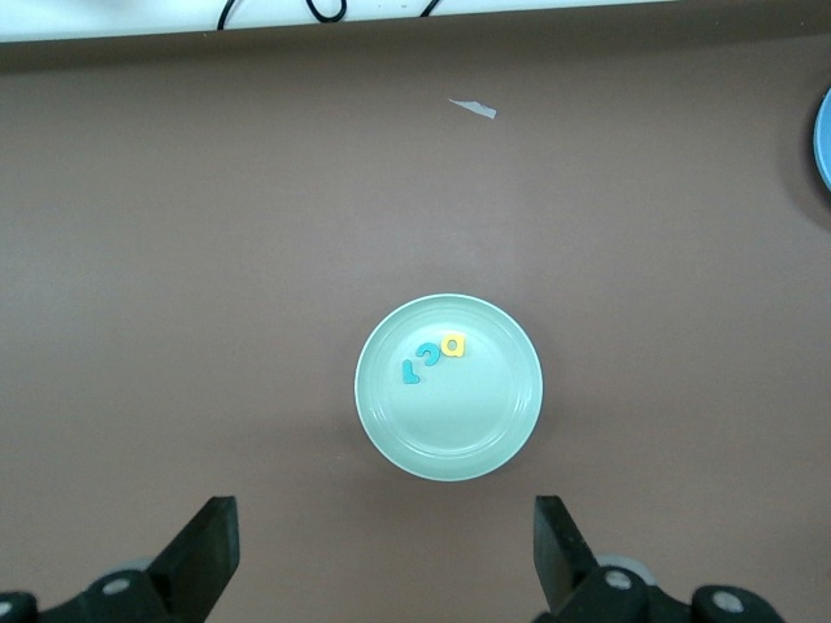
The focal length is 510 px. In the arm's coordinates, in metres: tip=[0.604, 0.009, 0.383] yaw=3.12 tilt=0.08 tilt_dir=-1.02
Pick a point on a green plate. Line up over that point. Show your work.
Green plate: pixel (448, 375)
Spot straight below the gripper: (425, 365)
Offset right in the picture ≈ 0.025 m
Offset up in the picture ≈ -0.011 m
Picture right, in the arm's axes = (cos(yaw), sin(yaw)) = (cos(3.12), sin(3.12)) = (-1.000, 0.022)
Picture up, in the arm's axes = (-sin(yaw), cos(yaw)) = (-0.022, -1.000)
Move = offset right × picture right + offset up × picture up = 0.025 × (-1.000, 0.022) + (-0.011) × (-0.022, -1.000) = (-0.025, 0.012) m
New position = tip + move = (0.604, 0.009) + (-0.025, 0.012) = (0.579, 0.021) m
Distance to move = √((-0.025)² + 0.012²) = 0.028 m
Lined up before moving (within 0.02 m)? 0.028 ≥ 0.02, so no
